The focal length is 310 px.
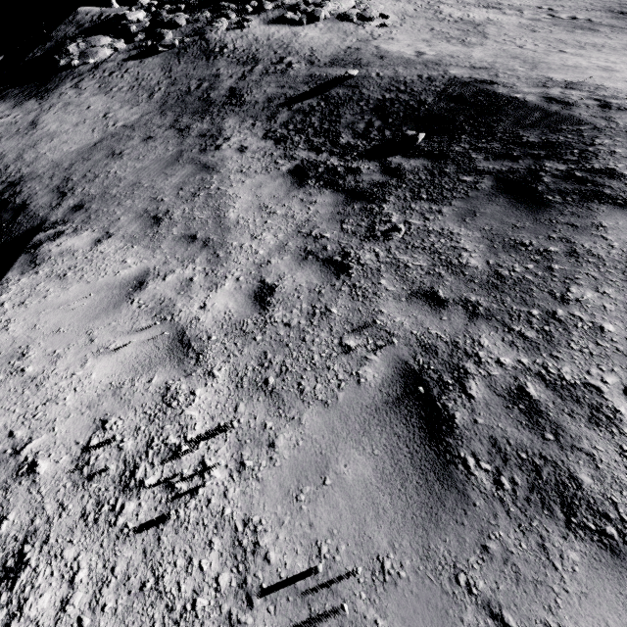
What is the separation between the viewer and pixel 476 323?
304 cm

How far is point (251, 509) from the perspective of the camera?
83.9 inches

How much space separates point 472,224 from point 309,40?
1617 cm

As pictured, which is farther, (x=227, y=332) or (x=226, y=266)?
(x=226, y=266)

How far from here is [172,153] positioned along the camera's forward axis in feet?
29.1

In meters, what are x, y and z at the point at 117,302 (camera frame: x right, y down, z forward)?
(-2.59, -0.15, 4.13)

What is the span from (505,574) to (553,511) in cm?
48

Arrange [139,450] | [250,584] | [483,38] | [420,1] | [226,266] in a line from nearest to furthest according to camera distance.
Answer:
[250,584] → [139,450] → [226,266] → [483,38] → [420,1]

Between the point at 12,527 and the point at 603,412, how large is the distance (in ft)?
13.6

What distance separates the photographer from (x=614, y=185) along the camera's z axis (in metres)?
4.27

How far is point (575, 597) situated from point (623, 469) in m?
0.86

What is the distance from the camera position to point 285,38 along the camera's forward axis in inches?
607

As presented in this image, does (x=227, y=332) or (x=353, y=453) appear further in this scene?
(x=227, y=332)

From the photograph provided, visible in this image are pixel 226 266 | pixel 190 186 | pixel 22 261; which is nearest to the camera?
pixel 226 266

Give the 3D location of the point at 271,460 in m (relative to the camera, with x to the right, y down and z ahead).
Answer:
(-0.31, 1.11, 2.36)

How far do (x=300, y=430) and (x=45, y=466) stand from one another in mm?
1955

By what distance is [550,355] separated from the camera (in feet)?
8.69

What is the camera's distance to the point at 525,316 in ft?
9.82

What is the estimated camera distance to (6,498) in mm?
2223

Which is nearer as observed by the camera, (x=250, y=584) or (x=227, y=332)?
(x=250, y=584)

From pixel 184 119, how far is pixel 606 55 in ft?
47.7

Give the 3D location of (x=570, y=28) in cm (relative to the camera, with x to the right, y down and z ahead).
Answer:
(1177, -1303, 1435)

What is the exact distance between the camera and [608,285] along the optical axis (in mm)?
3064
